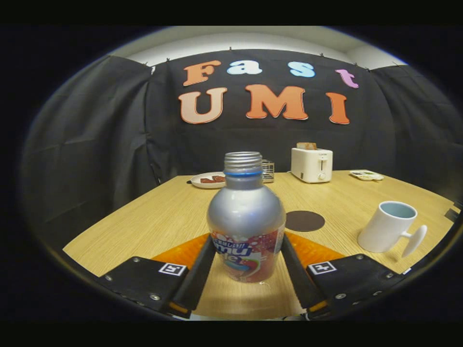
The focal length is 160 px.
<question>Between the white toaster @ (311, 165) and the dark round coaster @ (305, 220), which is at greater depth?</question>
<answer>the white toaster</answer>
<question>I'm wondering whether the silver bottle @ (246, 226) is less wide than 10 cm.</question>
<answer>yep</answer>
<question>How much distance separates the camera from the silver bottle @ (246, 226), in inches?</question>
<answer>4.1 in</answer>
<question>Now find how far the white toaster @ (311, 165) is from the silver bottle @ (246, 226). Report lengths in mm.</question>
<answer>492 mm</answer>
